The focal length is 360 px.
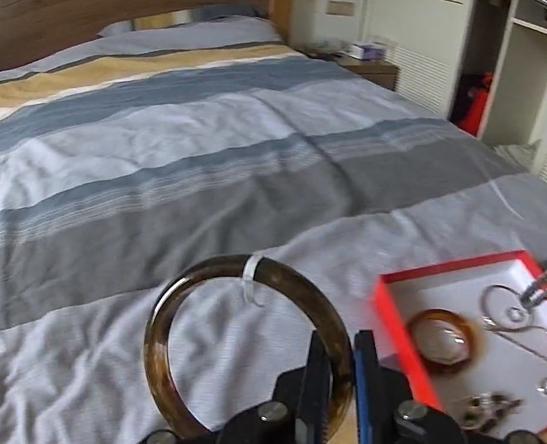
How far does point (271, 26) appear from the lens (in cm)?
145.6

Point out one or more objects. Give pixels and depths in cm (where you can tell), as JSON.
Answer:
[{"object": "red-rimmed box", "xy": [496, 331], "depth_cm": 32.0}, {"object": "brown bangle", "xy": [245, 341]}]

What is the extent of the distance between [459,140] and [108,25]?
1.535 metres

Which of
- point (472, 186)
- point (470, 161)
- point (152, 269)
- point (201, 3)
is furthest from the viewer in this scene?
point (201, 3)

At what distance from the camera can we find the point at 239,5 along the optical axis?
59.20 inches

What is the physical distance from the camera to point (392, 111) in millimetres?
786

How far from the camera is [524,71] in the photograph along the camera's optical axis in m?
1.233

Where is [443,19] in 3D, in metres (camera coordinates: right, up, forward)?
(0.717, 0.948, 1.329)

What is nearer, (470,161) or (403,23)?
(470,161)

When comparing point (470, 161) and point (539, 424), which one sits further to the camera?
point (470, 161)

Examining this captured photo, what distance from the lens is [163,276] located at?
392mm

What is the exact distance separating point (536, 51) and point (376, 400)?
1777mm

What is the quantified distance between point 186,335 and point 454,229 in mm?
360

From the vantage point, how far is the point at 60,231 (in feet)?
1.485

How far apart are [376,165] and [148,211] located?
1.207ft

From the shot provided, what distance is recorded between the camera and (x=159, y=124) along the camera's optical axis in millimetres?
731

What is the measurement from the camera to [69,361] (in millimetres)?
297

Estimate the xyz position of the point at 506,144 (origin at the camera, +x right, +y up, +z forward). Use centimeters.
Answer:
(110.7, 40.1, 146.2)
